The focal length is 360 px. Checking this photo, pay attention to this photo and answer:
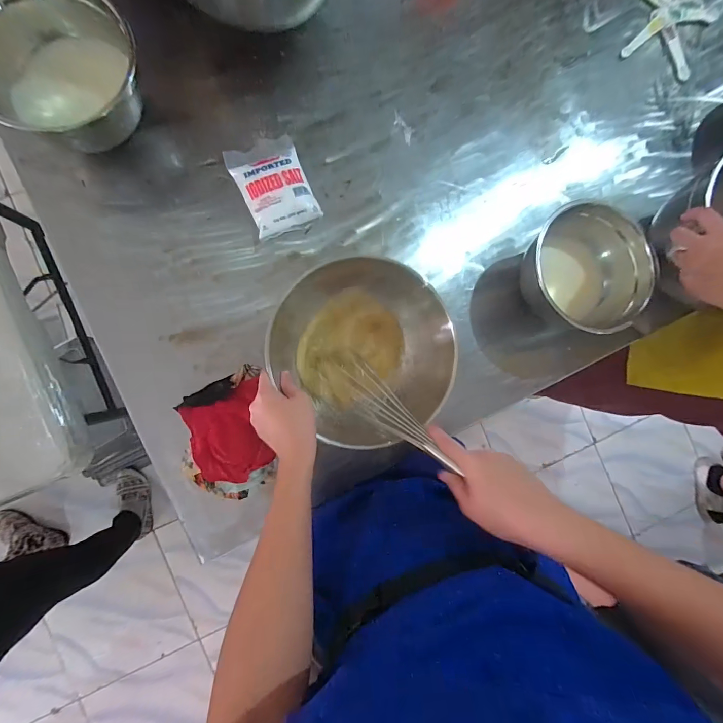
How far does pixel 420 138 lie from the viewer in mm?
585

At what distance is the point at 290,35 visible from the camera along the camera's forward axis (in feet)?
1.797

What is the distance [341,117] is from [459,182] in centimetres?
21.5

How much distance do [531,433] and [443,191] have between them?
1.050m

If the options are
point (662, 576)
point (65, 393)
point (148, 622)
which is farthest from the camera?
point (148, 622)

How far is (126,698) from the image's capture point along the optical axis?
1.153 metres

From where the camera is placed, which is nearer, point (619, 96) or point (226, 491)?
point (226, 491)

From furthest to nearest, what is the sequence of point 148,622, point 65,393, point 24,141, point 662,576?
point 148,622, point 65,393, point 24,141, point 662,576

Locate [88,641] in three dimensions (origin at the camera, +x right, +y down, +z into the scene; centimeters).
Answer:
(-84.1, 86.4, 110.1)

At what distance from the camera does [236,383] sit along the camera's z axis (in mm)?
508

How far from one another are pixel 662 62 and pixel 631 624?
0.875 m

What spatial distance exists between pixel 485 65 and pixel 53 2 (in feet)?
1.988

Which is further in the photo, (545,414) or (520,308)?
(545,414)

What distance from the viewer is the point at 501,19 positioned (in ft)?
2.004

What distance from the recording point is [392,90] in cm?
58.4

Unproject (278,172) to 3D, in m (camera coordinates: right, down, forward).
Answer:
(-0.120, -0.273, 0.516)

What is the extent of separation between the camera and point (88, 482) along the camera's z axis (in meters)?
1.236

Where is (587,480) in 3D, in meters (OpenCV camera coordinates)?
(0.878, 0.461, 1.384)

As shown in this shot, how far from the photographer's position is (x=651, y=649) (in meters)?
0.239

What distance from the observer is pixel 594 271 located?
566 millimetres

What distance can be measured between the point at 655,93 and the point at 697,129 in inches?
4.24

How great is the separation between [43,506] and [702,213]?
1.710 meters
